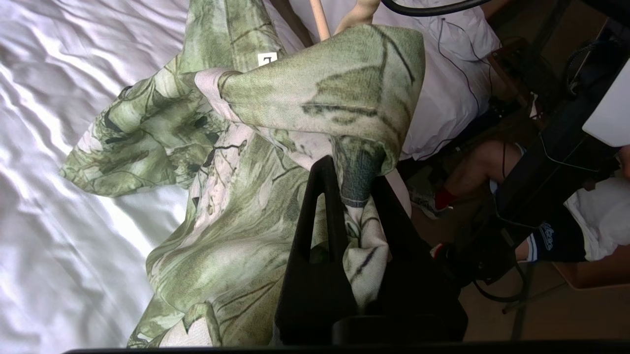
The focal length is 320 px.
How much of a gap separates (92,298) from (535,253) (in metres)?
1.252

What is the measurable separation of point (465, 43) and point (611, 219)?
32.16 inches

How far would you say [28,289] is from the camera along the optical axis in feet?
1.060

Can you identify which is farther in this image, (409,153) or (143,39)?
(409,153)

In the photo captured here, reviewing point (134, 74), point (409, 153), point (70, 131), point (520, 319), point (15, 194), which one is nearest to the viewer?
point (15, 194)

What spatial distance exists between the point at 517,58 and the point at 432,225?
2.648 ft

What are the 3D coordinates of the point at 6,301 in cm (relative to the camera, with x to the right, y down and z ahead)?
(-30.6, 12.0, 31.1)

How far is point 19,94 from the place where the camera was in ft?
1.305

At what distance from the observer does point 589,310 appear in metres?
1.507

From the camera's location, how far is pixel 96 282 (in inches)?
13.98

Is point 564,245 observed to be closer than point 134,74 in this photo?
No

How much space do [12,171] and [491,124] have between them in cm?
138.2

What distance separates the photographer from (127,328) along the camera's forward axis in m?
0.354

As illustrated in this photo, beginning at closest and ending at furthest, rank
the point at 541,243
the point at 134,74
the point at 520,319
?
the point at 134,74, the point at 541,243, the point at 520,319

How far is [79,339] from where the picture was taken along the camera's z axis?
328 mm

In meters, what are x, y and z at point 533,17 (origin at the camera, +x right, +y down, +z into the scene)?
(1.608, -1.199, 2.295)

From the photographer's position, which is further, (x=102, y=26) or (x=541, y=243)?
(x=541, y=243)

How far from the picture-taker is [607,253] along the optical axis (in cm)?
110.9

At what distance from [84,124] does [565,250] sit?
141.6 cm

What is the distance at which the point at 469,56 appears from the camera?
4.169ft

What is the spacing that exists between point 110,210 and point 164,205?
63 mm

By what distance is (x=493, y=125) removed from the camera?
1235mm

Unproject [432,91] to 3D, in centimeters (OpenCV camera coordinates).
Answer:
(42.3, -32.1, 113.2)
